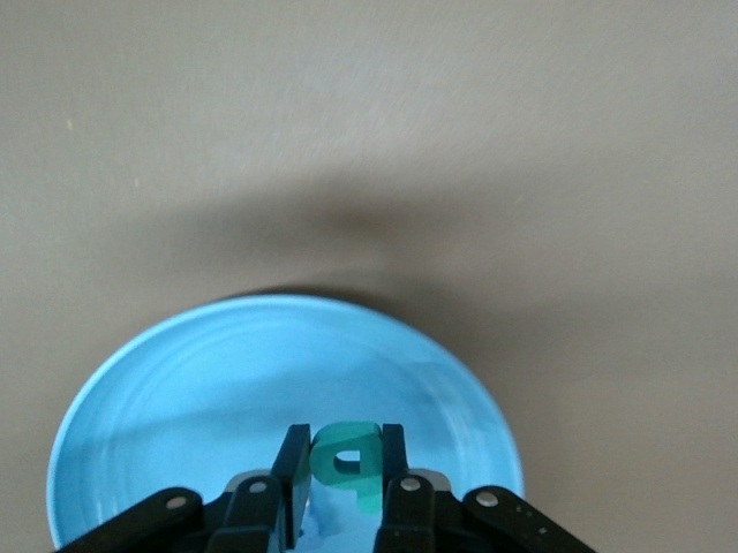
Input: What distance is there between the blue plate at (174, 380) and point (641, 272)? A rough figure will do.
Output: 21 cm.
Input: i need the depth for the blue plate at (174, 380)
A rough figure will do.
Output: 19 cm.
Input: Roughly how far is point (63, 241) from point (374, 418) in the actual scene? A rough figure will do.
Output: 15 cm.
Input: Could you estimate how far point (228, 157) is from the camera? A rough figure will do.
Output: 18 cm.
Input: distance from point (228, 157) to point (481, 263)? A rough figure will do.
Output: 11 cm.
